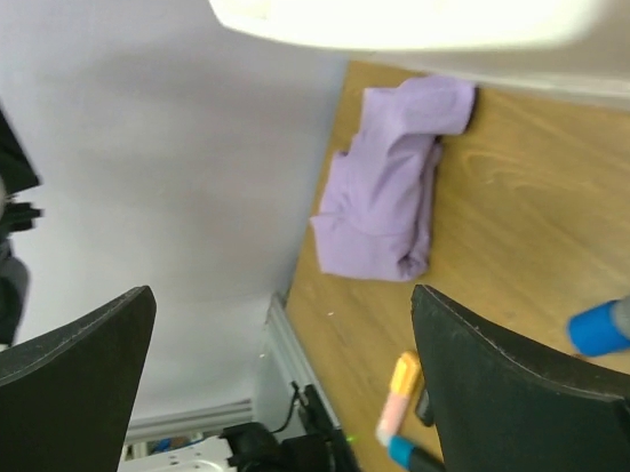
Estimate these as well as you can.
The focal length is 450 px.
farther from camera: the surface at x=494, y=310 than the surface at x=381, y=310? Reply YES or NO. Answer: NO
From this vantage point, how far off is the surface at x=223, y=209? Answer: 0.68 metres
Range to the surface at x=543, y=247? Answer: 0.33 metres
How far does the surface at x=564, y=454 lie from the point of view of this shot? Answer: 0.06 metres
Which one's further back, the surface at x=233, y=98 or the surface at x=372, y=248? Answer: the surface at x=233, y=98
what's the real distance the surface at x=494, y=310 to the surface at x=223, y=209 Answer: 0.43 metres
